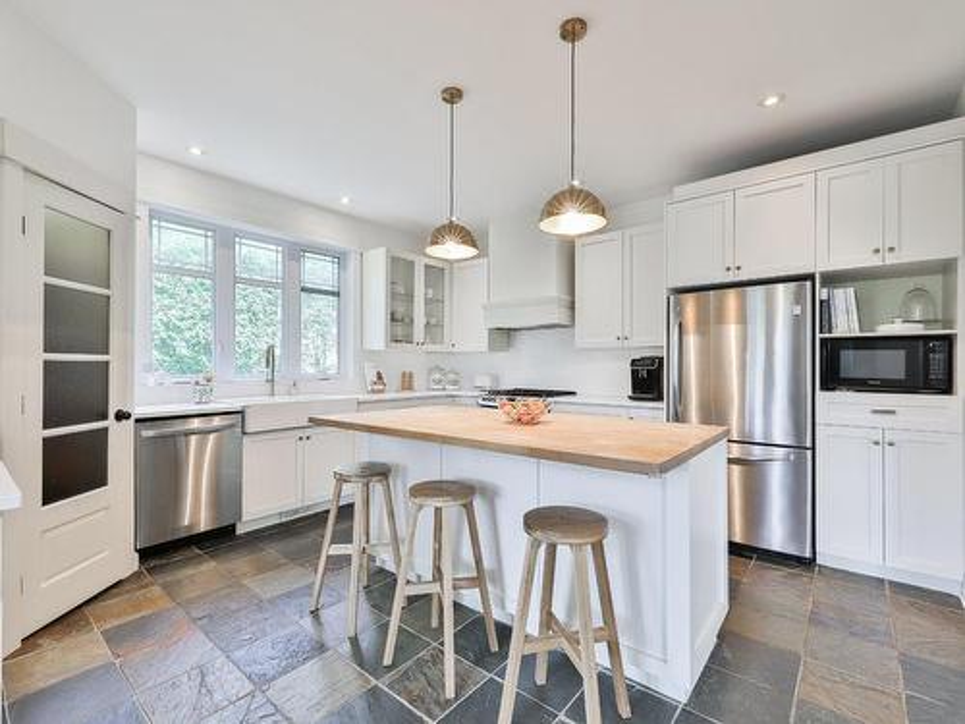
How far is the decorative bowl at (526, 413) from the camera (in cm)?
232.4
